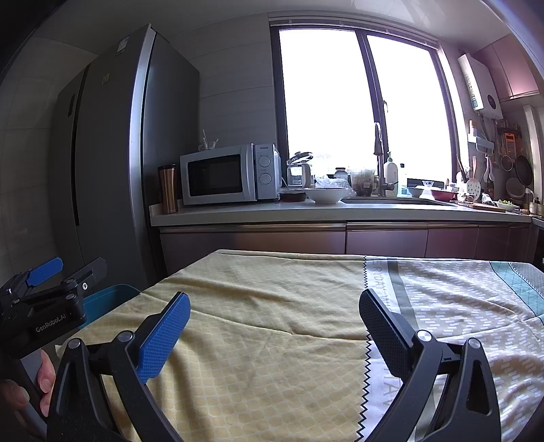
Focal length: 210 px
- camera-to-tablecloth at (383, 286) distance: 32.1 centimeters.
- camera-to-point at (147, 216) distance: 73.7 centimeters.
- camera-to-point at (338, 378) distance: 16.1 centimeters.
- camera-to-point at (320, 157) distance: 120.6 centimeters.
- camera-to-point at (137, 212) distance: 68.1 centimeters.
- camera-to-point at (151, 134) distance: 71.4 centimeters.
